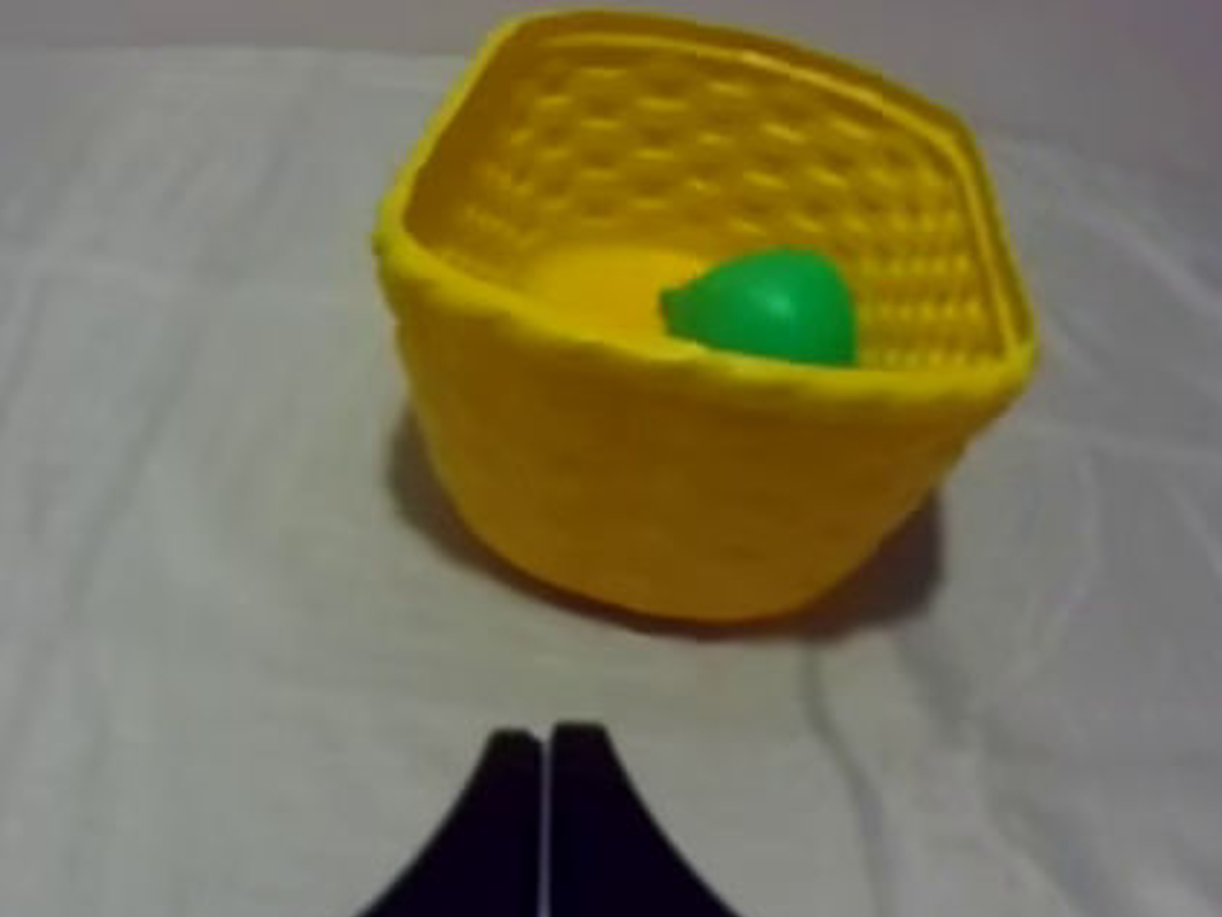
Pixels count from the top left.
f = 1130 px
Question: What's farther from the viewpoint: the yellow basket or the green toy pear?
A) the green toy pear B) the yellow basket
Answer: B

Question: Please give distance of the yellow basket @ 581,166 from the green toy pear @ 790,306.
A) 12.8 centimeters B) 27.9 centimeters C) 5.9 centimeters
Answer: A

